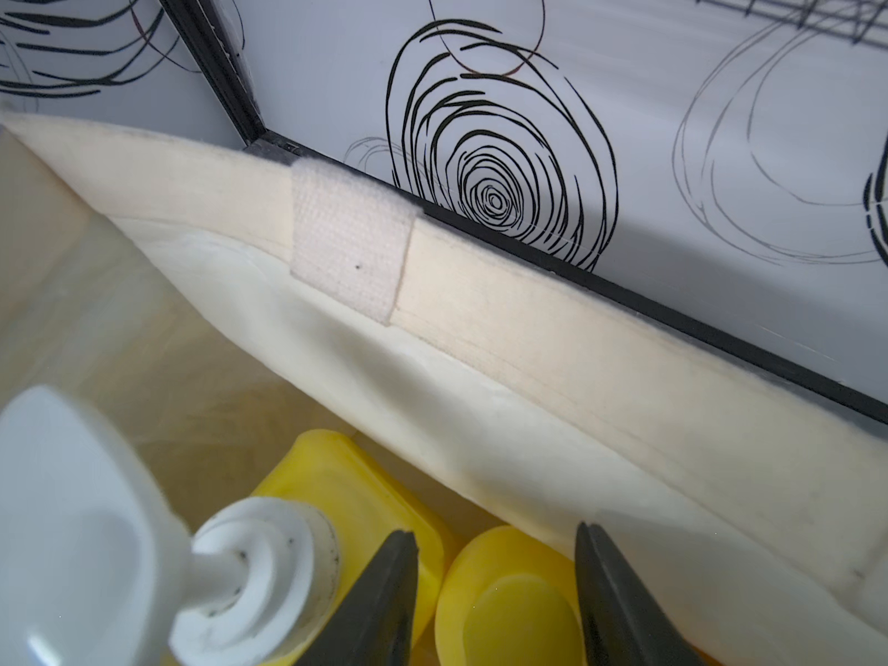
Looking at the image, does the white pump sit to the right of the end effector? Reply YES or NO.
NO

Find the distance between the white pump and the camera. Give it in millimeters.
53

